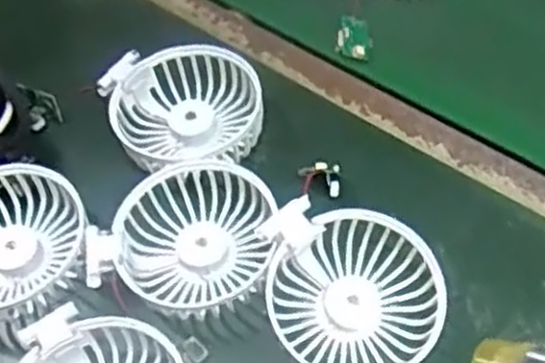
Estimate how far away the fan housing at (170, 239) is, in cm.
41.7
